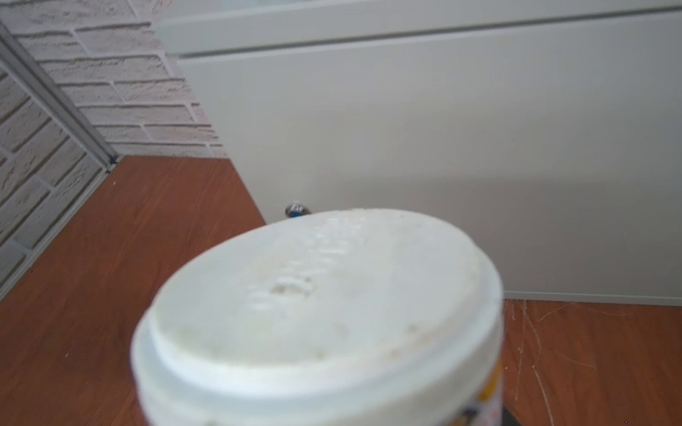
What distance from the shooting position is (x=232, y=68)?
0.211 metres

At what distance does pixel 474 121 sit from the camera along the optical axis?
21.3cm

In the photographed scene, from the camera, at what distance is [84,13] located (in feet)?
1.771

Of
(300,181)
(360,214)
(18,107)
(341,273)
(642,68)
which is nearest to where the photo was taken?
(341,273)

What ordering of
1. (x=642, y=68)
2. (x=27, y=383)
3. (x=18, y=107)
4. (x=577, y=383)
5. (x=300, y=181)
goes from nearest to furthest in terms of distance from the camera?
(x=642, y=68) < (x=300, y=181) < (x=577, y=383) < (x=27, y=383) < (x=18, y=107)

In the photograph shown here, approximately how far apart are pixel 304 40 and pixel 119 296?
52.3cm

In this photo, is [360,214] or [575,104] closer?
[360,214]

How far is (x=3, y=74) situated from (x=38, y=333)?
471 millimetres

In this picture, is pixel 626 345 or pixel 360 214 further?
pixel 626 345

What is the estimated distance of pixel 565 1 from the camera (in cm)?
15.4

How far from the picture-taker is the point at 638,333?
348mm

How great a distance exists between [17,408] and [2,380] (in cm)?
6.3

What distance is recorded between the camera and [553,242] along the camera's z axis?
0.986ft

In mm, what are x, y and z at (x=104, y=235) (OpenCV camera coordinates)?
(-453, 41, 609)

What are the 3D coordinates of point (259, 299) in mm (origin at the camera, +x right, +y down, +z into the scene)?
(-16, 16, 61)

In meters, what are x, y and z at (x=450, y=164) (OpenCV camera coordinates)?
(0.089, -0.037, 0.244)

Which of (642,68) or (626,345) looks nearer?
(642,68)

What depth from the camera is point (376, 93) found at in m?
0.208

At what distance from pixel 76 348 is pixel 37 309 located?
129 millimetres

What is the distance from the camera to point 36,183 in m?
0.671

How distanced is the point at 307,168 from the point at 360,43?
111mm

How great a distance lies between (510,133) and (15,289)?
2.628ft

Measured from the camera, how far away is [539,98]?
0.634ft
